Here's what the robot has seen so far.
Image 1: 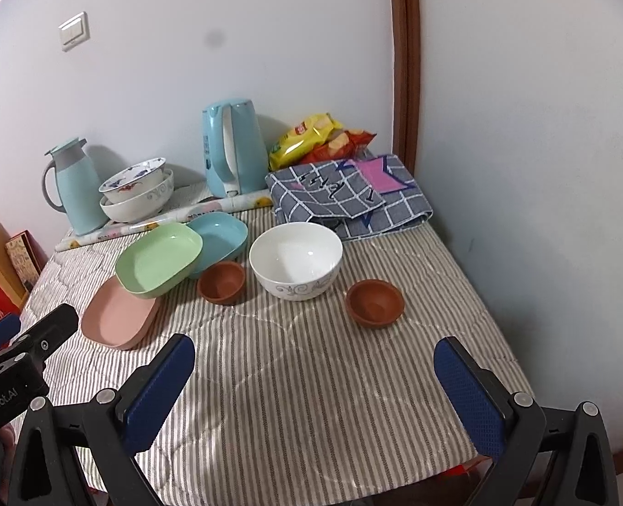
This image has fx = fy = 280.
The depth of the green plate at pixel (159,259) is 41.0 centimetres.
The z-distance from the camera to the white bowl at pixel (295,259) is 40.4 centimetres.
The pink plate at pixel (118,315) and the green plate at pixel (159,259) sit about 11.5 centimetres from each other.
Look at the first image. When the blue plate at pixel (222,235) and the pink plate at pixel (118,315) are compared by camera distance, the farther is the blue plate.
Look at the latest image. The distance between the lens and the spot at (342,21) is 49.3 centimetres.
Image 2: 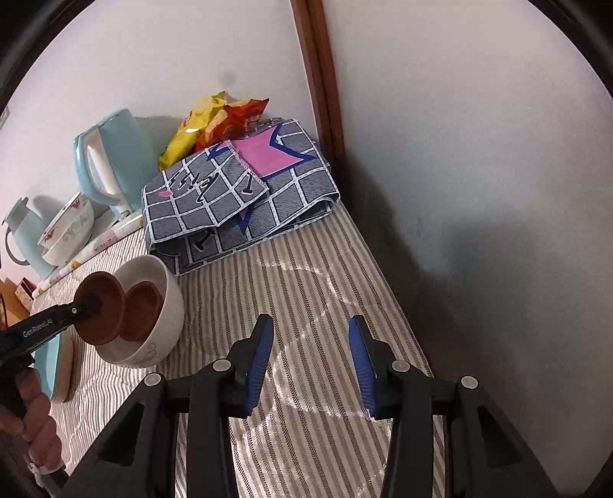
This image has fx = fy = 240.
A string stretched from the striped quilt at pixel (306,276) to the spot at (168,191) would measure 23.9 centimetres.
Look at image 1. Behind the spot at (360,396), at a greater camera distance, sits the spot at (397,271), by 13.3 centimetres.
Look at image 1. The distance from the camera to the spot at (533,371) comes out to 34.7 centimetres.
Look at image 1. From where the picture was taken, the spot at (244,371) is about 29.9 centimetres away.
